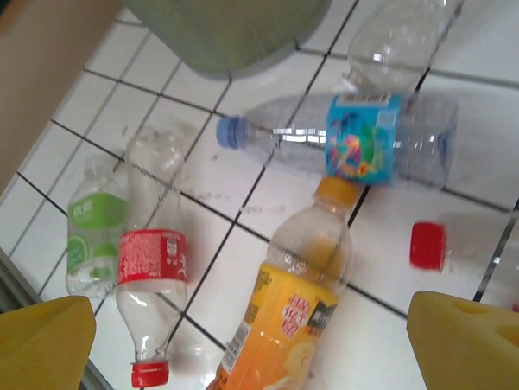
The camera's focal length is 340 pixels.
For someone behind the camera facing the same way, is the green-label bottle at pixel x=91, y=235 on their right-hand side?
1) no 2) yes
1
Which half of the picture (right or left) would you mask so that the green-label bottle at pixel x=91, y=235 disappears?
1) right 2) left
2
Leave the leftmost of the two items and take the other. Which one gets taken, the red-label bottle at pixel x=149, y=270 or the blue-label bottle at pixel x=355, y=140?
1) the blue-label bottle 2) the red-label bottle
1
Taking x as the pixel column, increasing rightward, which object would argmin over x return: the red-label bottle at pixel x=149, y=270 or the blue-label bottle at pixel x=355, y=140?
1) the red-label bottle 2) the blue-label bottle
1
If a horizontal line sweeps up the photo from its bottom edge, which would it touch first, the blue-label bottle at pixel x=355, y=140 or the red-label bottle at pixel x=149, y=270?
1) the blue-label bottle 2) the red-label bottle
2
